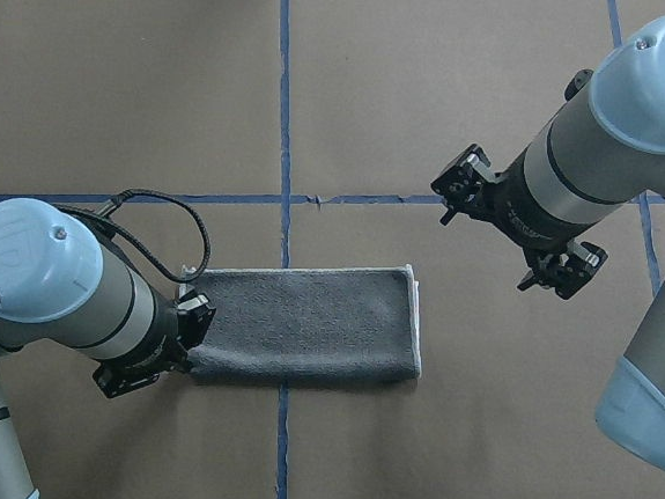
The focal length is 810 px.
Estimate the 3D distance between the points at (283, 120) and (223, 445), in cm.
37.7
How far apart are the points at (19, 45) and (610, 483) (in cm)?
81.9
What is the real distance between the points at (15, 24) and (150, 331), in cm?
53.8
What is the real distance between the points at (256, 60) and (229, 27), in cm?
5.7
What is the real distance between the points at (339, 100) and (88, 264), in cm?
51.0
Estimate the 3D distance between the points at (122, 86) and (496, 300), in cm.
49.4
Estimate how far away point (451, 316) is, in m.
0.85
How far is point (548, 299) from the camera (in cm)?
85.7
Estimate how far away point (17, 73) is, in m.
0.95
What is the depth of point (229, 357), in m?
0.82
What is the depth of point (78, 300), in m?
0.52
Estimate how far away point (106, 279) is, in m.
0.54
